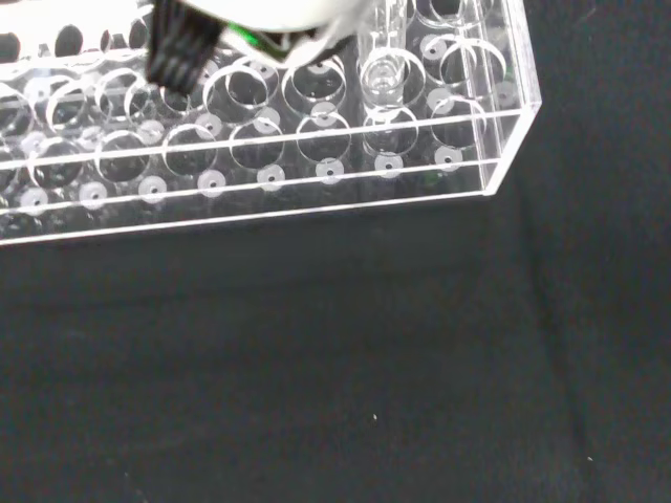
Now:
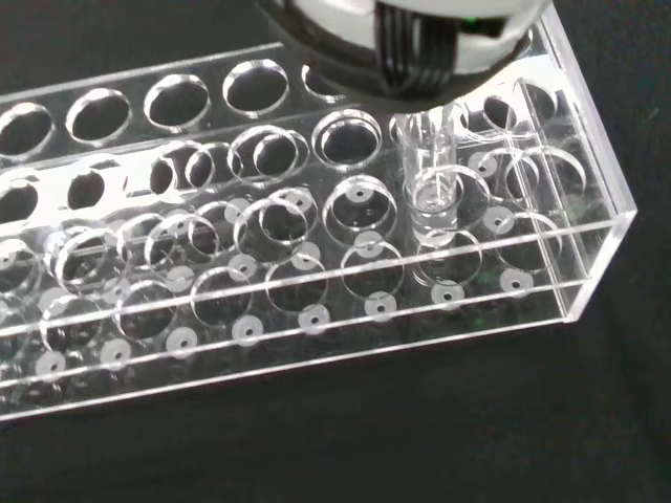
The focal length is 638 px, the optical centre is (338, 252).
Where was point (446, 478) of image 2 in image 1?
[371, 313]
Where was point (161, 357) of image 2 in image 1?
[134, 200]
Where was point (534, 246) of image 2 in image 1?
[467, 127]
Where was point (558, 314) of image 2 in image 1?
[479, 188]
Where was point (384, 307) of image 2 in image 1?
[332, 171]
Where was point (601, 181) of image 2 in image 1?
[517, 74]
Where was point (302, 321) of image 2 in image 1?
[260, 178]
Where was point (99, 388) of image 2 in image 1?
[76, 223]
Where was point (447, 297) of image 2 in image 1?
[388, 166]
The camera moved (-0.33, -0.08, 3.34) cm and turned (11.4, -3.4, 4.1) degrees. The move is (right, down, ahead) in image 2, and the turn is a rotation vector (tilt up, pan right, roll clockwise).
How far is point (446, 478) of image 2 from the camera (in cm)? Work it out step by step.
Same point in image 1: (371, 313)
Lens distortion: small
Corrected for the turn = (371, 313) rotated by (-11.4, 3.4, -4.1) degrees = (420, 442)
Shift in y = 442 − 478 = -36 px
Pixels from centre = 442 − 252 = 190 px
Depth = (focal length × move down − pixels from centre × move ahead) / shift = (638 × (-0.08) − 190 × 3.34) / (-36) = (-51.04 − 634.6) / (-36) = -685.64 / (-36) = 19.0 cm
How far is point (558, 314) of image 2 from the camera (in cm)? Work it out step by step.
Same point in image 1: (479, 188)
Lens distortion: small
Corrected for the turn = (479, 188) rotated by (-11.4, 3.4, -4.1) degrees = (519, 304)
Shift in x = 519 − 558 = -39 px
Pixels from centre = 519 − 338 = 181 px
Depth = (focal length × move right − pixels from centre × move ahead) / shift = (638 × (-0.33) − 181 × 3.34) / (-39) = (-210.54 − 604.54) / (-39) = -815.08 / (-39) = 20.9 cm
